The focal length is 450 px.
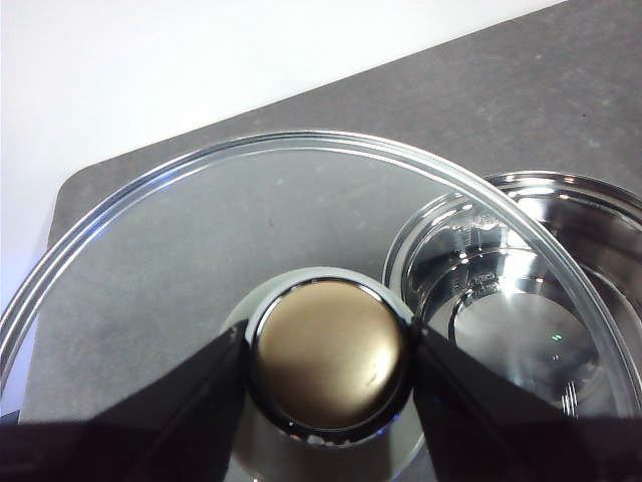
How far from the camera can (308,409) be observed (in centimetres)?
10.3

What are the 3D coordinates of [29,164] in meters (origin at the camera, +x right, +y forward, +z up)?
(-0.513, 0.786, 0.133)

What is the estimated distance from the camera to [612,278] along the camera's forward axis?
41.9cm

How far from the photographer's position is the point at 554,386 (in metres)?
0.40

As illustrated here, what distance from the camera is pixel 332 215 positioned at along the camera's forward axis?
629mm

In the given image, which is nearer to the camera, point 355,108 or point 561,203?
point 561,203

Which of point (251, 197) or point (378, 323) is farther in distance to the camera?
point (251, 197)

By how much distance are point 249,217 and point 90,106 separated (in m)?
0.34

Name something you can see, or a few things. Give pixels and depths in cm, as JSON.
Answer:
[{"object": "lid", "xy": [151, 261], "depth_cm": 64.9}]

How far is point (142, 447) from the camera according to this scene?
2.67 inches

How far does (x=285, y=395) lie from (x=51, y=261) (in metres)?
0.11

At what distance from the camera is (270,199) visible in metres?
0.68

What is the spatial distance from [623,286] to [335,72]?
59.1 cm

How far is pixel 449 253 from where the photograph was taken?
424 millimetres

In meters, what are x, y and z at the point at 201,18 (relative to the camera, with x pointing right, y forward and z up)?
(-0.193, 0.693, 0.338)

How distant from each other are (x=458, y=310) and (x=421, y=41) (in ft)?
1.85

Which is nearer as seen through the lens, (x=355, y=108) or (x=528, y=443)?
(x=528, y=443)

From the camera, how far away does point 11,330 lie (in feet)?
0.51
